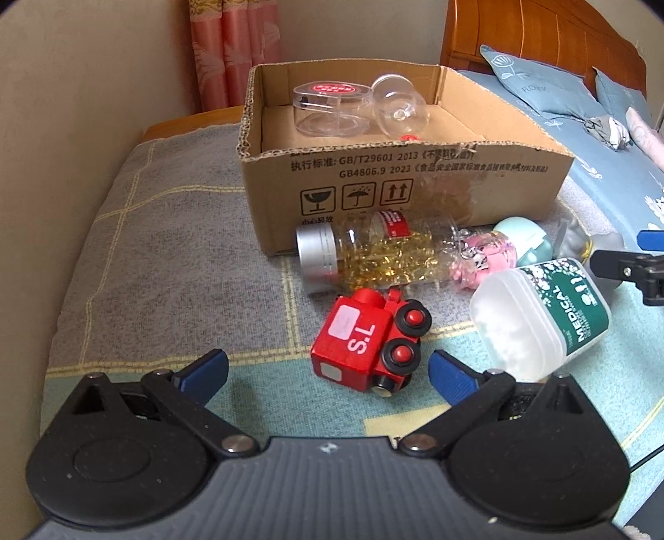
**Question:** closer one? the toy train at (367, 342) / the spot at pixel (362, 56)
**Answer:** the toy train at (367, 342)

**Question:** Estimate the distance between the camera and the spot at pixel (410, 222). Measure in mm. No need to be exact.
**Answer:** 174 millimeters

**Question:** Camera distance of the spot at pixel (559, 125)? Measure in mm. No need to be exact.
**Answer:** 721 millimeters

**Question:** What's the as-the-crow-flies distance from the spot at pixel (447, 499) to the toy train at (367, 342)? Measure in mm. No need to be exact.
**Answer:** 97 millimeters

**Question:** Distance of the spot at pixel (203, 428) from camera < 48 millimeters? Reply YES or NO.
**Answer:** NO

**Question:** What is the direct line distance between the spot at pixel (203, 428) and the spot at pixel (362, 56)? Measure in mm. No need to be exact.
**Answer:** 1437 millimeters

**Question:** If I'm looking through this camera, how far away is the spot at pixel (447, 499)? Measure in mm. No need to be exact.
**Answer:** 42 millimeters

